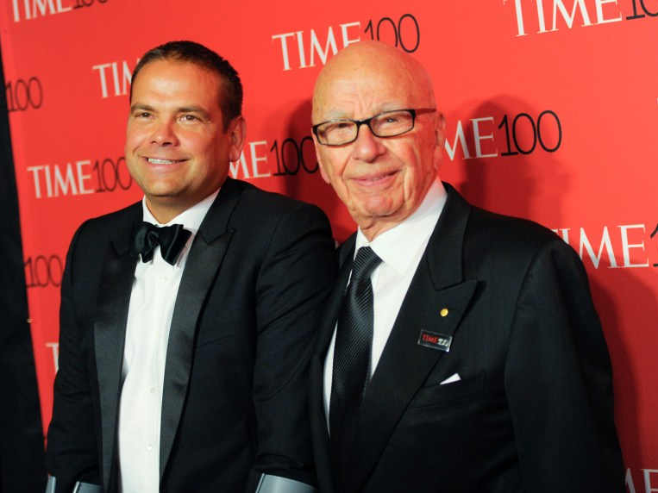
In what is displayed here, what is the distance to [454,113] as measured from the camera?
2378 millimetres

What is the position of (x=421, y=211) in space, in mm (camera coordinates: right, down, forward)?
(195, -74, 1884)

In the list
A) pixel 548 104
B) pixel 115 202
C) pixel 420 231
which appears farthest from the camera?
pixel 115 202

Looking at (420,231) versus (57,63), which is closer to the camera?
(420,231)

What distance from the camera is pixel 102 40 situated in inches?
117

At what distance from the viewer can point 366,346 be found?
1.80 meters

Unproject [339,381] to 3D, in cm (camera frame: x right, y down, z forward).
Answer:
(2, 28, 182)

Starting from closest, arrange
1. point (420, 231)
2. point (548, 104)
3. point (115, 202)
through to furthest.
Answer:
point (420, 231) → point (548, 104) → point (115, 202)

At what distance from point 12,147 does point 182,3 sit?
88 cm

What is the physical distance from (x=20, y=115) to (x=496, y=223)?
6.63 feet

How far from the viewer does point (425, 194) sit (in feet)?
6.19

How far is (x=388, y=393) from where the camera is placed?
1.71m

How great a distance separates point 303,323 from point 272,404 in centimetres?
20

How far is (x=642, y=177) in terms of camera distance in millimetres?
2151

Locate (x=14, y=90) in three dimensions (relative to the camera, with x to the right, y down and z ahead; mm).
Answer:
(-1120, -554, 3153)

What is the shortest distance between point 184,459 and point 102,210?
4.07ft

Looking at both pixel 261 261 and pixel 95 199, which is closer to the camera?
pixel 261 261

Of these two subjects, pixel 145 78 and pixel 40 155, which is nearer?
pixel 145 78

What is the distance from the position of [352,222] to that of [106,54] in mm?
1056

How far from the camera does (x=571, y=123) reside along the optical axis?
7.29 feet

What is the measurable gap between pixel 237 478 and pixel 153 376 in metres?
0.31

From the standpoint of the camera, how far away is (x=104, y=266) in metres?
2.26

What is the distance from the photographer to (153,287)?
2.18m
